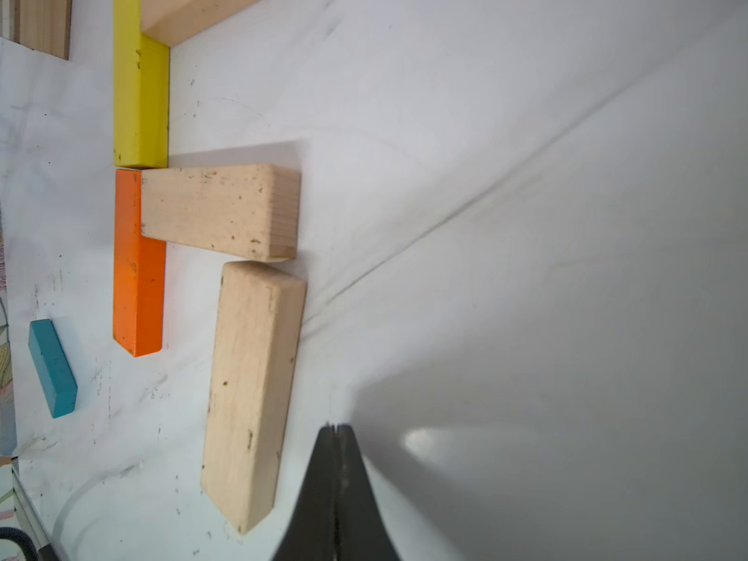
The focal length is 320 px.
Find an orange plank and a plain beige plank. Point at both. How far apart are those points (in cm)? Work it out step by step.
Orange plank: at (135, 307), depth ≈ 15.7 cm
Plain beige plank: at (219, 209), depth ≈ 11.3 cm
Difference across the image ≈ 6.9 cm
Depth difference = 15.7 - 11.3 = 4.4 cm
Total distance = sqrt(difference across the image^2 + depth difference^2) = sqrt(6.9^2 + 4.4^2) = 8.2 cm
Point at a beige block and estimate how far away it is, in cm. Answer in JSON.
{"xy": [176, 18], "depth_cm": 13.0}
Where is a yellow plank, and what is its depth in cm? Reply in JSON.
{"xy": [141, 56], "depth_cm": 14.1}
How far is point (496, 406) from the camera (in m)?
0.076
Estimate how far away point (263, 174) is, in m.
0.097
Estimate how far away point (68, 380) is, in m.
0.266
